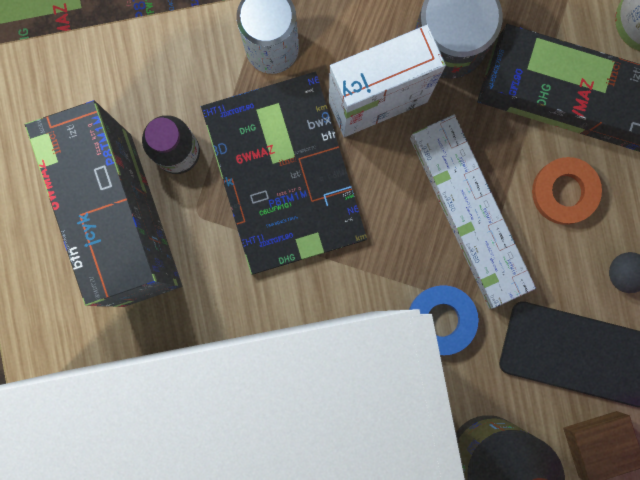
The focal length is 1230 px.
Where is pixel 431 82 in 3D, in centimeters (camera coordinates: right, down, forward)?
(9.9, -14.0, 109.3)

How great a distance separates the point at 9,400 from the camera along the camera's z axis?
62.5 centimetres

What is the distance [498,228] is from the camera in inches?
46.05

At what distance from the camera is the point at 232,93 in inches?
47.85

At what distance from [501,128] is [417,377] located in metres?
0.628

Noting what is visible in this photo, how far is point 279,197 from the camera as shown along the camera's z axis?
3.906 feet

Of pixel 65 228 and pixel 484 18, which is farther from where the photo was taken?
pixel 484 18

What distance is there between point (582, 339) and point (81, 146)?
0.516 metres

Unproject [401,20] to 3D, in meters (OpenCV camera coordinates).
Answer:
(0.081, -0.218, 1.219)

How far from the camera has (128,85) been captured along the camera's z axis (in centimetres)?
121.6

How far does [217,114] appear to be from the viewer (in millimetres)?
1195

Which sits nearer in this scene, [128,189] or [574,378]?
[128,189]

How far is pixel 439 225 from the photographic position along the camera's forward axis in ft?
3.959

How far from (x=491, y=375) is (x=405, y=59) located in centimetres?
34.3

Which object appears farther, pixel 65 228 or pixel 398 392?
pixel 65 228

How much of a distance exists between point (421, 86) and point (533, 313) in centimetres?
26.0

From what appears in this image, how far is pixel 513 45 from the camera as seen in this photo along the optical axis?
1140 mm
